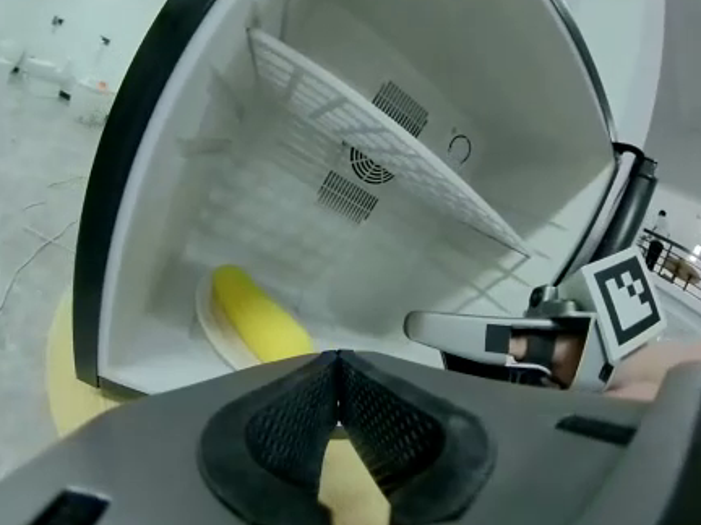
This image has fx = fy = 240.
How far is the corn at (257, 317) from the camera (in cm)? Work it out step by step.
Physical size ≈ 5.2 cm
Edges: (239, 336), (273, 301)
Size in pixels = sqrt((273 - 239)^2 + (336 - 301)^2) = 49 px
Distance from the camera = focal length * physical size / size in pixels = 240 * 5.2 / 49 = 25.5 cm
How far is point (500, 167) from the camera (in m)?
0.338
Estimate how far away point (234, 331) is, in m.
0.241
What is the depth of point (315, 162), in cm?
32.2
